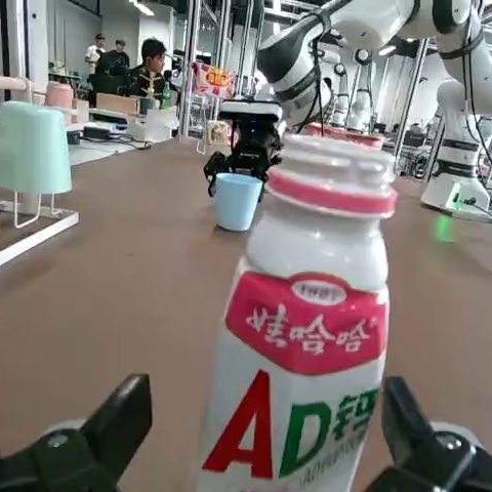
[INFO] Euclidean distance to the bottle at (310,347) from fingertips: 0.05 m
